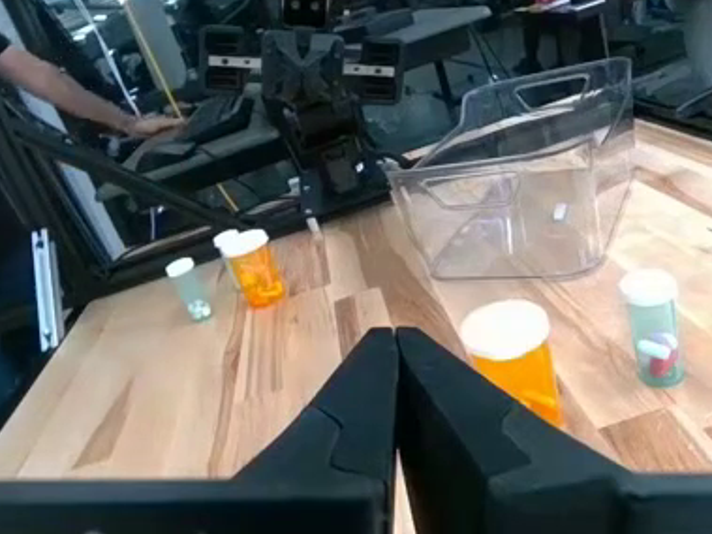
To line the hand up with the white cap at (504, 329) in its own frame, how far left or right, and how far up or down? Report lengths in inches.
You'd move 2.9 inches right and 3.8 inches down.
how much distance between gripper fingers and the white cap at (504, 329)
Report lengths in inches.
8.8 inches in a straight line.
